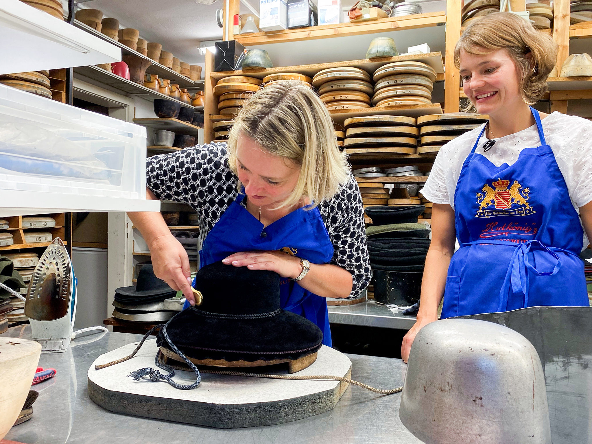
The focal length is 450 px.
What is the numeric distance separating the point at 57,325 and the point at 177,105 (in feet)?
13.0

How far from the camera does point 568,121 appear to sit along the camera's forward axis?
1.29 metres

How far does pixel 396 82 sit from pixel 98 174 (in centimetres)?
222

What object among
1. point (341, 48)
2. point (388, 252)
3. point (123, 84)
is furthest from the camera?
point (123, 84)

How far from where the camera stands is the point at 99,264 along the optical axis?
5.17 m

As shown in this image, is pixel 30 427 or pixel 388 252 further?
pixel 388 252

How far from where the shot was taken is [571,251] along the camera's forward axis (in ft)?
4.15

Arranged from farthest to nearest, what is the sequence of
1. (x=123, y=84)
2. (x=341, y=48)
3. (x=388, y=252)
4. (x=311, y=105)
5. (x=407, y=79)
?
(x=123, y=84) > (x=341, y=48) > (x=407, y=79) > (x=388, y=252) > (x=311, y=105)

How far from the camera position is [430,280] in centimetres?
150

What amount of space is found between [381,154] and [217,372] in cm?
195

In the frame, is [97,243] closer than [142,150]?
No

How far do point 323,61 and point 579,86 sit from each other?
5.33 feet

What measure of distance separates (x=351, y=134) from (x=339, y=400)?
1.92 m

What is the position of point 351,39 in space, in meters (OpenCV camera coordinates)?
(0.36, -1.18, 2.91)

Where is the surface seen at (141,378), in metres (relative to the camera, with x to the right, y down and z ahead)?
(-0.28, 0.28, 0.82)

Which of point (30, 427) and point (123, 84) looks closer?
point (30, 427)

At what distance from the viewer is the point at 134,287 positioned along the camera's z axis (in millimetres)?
2453

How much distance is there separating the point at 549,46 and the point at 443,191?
518 millimetres

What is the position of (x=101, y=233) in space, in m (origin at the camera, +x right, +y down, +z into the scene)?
(-2.22, 0.13, 5.20)

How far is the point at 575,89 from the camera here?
2587 mm

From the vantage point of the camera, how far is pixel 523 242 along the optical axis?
4.16ft

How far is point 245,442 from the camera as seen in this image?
2.21 ft

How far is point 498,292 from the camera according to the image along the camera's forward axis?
4.20 feet
